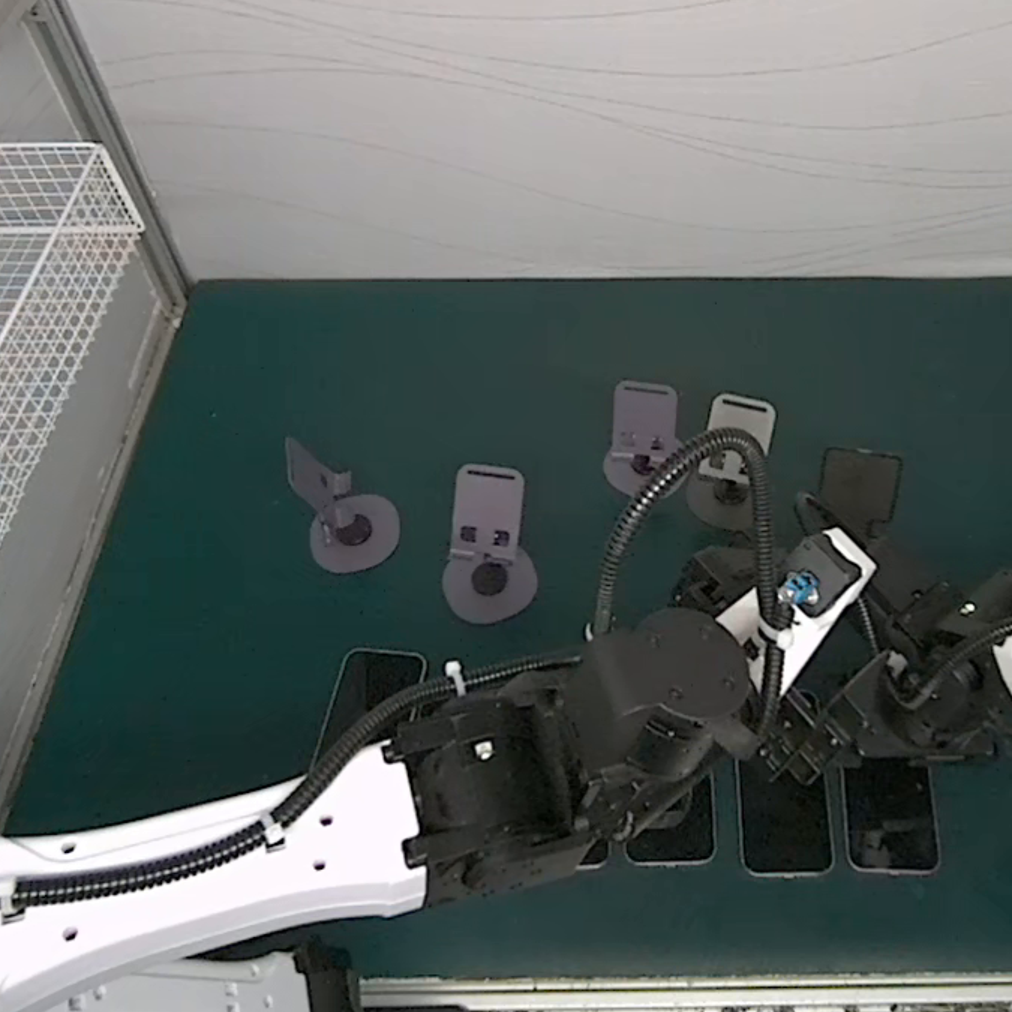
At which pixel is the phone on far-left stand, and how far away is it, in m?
(688, 840), 0.842 m
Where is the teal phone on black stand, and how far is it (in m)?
(781, 840), 0.850 m
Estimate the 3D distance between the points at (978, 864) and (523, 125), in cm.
78.2
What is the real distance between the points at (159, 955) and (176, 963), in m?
0.02
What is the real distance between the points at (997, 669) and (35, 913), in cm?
48.8
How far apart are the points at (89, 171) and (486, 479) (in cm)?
38.2
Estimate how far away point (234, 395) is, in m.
1.15
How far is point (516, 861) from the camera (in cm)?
48.3
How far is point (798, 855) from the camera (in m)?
0.84
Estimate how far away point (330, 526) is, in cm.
100.3
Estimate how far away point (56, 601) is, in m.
1.03
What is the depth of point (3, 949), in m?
0.41
